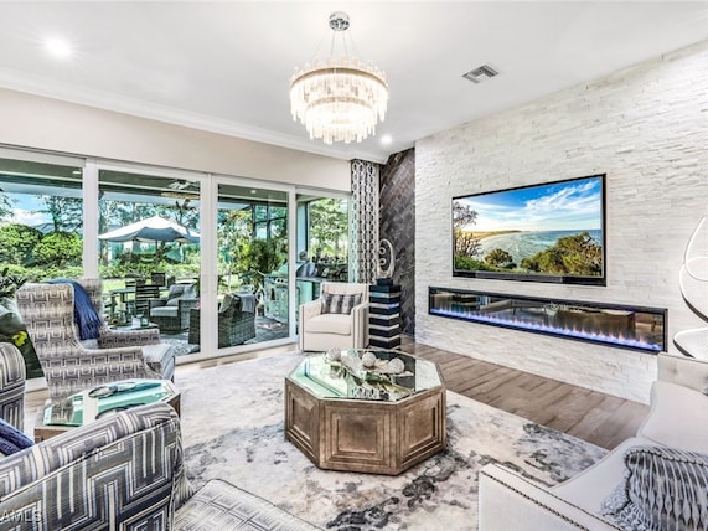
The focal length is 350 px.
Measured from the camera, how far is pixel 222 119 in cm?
432

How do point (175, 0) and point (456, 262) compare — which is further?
point (456, 262)

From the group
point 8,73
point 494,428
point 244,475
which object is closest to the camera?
point 244,475

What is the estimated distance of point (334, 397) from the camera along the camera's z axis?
6.96 feet

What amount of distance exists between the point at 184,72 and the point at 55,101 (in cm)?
144

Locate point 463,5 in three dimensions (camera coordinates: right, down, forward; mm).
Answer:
(762, -1815, 2436)

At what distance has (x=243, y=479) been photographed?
2034mm

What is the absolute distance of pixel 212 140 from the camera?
4401 millimetres

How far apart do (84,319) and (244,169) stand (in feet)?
8.42

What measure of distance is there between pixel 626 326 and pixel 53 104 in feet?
19.7

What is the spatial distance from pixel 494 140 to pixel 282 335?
3913 millimetres

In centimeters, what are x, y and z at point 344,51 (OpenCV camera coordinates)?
(-8, -182, 296)

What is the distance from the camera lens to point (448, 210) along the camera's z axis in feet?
16.0

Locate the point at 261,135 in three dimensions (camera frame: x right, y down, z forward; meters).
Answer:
(-1.26, -1.76, 4.72)

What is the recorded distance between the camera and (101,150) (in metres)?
3.71

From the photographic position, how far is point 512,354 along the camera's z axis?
4131 millimetres

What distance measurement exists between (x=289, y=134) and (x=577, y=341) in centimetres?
433

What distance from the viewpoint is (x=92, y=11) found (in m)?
2.46

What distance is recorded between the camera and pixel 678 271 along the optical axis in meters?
2.96

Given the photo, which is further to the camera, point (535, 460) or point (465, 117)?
point (465, 117)

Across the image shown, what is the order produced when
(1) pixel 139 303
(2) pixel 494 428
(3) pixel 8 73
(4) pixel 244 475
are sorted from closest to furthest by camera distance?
(4) pixel 244 475 → (2) pixel 494 428 → (3) pixel 8 73 → (1) pixel 139 303

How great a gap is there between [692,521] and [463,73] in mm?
3560
